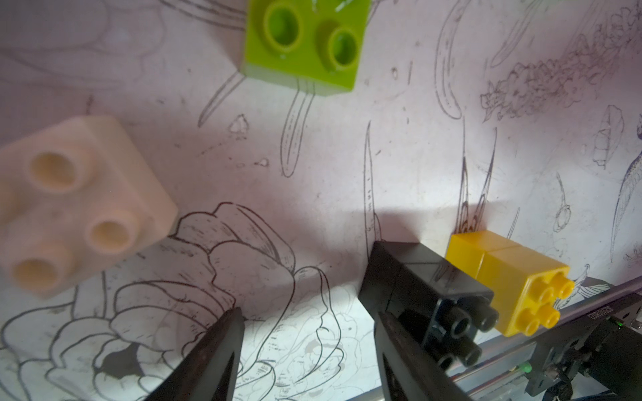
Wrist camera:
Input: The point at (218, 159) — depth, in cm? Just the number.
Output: 7.7
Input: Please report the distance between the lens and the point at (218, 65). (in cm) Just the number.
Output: 7.0
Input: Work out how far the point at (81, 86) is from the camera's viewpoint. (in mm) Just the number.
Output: 61
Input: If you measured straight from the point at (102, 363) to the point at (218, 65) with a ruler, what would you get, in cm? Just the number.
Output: 10.9
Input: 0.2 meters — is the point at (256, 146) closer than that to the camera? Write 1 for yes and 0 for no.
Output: 1
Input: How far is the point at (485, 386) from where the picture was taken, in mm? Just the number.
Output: 207
